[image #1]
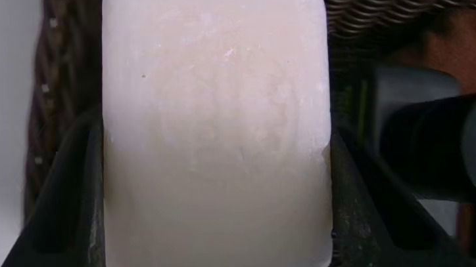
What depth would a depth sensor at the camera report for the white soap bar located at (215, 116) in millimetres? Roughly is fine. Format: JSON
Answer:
{"estimate_mm": 113}
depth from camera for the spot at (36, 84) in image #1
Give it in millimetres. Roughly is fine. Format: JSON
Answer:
{"estimate_mm": 139}
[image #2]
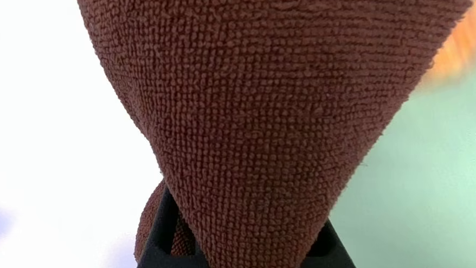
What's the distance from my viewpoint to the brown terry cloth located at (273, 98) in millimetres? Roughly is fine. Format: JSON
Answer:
{"estimate_mm": 63}
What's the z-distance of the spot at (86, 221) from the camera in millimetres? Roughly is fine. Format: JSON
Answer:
{"estimate_mm": 364}
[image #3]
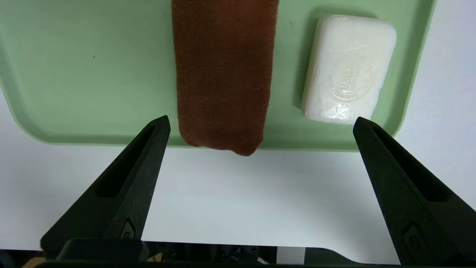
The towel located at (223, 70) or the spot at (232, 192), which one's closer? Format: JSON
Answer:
{"estimate": "towel located at (223, 70)"}
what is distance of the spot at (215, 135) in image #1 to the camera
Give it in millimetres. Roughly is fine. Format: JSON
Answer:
{"estimate_mm": 113}
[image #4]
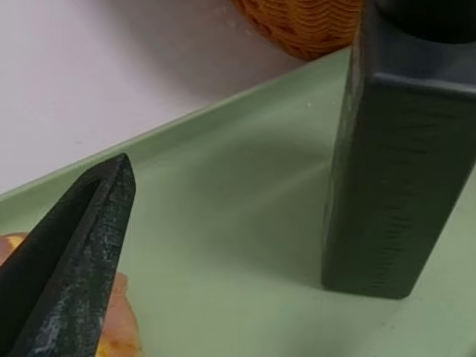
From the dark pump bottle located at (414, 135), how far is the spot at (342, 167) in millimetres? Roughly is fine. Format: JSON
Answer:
{"estimate_mm": 26}
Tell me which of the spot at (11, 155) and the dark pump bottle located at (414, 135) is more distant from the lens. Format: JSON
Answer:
{"estimate": "spot at (11, 155)"}
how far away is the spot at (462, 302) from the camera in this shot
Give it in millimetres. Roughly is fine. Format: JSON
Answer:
{"estimate_mm": 207}
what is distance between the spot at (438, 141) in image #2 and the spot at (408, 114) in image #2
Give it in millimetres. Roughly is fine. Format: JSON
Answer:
{"estimate_mm": 26}
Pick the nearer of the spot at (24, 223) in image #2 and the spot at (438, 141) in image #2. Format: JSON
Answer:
{"estimate": "spot at (438, 141) in image #2"}
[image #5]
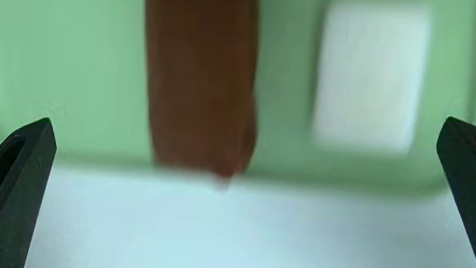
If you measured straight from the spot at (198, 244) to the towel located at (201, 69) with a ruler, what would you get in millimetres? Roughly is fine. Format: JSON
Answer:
{"estimate_mm": 156}
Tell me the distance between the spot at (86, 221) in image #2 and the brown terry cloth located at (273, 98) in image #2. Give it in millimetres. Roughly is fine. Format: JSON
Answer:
{"estimate_mm": 361}
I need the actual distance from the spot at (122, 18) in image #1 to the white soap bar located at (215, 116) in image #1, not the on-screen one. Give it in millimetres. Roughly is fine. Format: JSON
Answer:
{"estimate_mm": 37}
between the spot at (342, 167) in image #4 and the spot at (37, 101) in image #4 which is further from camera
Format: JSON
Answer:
{"estimate": "spot at (37, 101) in image #4"}
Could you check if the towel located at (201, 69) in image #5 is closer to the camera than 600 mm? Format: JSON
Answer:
{"estimate": true}
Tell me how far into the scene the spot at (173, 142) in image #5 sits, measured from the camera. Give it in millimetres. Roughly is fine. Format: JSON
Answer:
{"estimate_mm": 327}
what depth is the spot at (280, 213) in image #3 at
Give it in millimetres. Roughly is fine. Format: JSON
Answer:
{"estimate_mm": 283}
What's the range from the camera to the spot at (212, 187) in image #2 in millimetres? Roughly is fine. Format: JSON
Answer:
{"estimate_mm": 69}
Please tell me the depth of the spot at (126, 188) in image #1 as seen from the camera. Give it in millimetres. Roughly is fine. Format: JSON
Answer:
{"estimate_mm": 112}
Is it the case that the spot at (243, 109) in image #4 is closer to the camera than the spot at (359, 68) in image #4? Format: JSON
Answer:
{"estimate": false}
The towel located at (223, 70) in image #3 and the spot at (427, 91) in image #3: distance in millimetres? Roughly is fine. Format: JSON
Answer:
{"estimate_mm": 194}
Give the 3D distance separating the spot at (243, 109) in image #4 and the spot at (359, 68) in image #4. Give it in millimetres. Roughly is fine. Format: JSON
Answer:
{"estimate_mm": 127}
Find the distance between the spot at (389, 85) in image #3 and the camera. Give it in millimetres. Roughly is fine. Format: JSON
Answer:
{"estimate_mm": 221}
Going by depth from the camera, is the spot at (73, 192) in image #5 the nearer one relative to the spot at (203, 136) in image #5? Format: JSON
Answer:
{"estimate": false}
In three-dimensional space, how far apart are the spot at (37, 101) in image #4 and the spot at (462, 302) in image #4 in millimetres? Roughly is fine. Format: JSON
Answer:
{"estimate_mm": 201}
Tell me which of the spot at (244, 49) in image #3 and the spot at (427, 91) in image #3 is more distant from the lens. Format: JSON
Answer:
{"estimate": "spot at (427, 91) in image #3"}
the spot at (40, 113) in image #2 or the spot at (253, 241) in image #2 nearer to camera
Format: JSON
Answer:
{"estimate": "spot at (253, 241) in image #2"}
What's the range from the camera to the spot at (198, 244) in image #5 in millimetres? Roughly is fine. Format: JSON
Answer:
{"estimate_mm": 393}
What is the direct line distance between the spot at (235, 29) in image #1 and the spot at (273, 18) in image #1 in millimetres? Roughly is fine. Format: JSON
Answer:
{"estimate_mm": 11}
